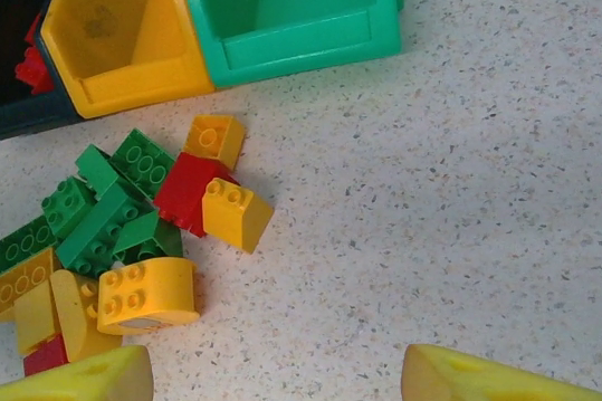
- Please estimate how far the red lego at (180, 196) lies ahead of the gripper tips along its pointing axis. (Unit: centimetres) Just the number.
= 17.3
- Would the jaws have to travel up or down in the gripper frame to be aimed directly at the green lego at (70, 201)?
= down
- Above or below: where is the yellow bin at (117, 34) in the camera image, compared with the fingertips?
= above
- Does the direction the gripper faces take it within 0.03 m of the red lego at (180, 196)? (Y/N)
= N
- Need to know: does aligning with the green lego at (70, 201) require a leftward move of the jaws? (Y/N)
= Y
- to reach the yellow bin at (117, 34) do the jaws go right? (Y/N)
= N
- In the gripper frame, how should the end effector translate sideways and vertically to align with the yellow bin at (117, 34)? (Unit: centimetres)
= 13.2 to the left, 4.0 up
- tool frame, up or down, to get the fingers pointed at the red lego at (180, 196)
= down
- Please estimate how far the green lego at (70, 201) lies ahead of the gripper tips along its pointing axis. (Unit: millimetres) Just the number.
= 195
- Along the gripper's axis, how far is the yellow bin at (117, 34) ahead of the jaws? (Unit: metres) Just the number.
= 0.327
